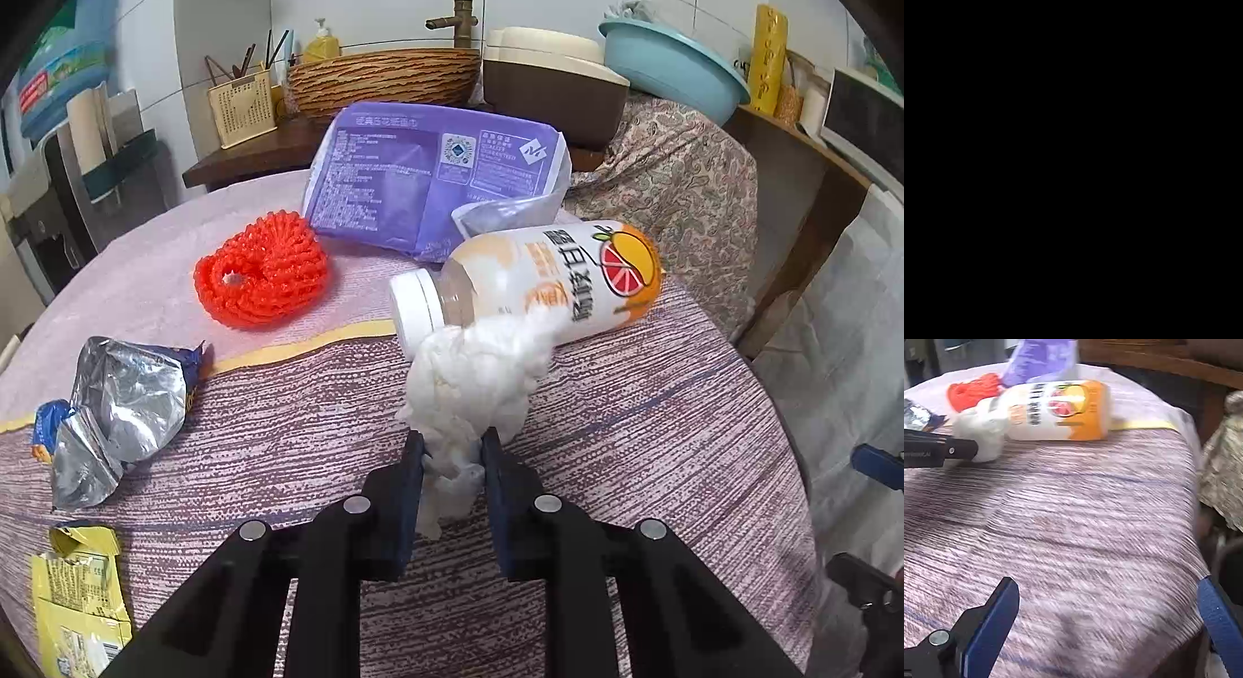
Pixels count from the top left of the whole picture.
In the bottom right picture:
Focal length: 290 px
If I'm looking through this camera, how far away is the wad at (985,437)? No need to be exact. 10 inches or so.
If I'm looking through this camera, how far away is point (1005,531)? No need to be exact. 8 inches or so.
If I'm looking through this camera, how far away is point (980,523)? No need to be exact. 8 inches or so.
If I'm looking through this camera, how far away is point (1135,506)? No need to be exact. 8 inches or so.
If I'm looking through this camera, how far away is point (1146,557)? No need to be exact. 7 inches or so.
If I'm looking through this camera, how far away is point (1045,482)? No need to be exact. 9 inches or so.
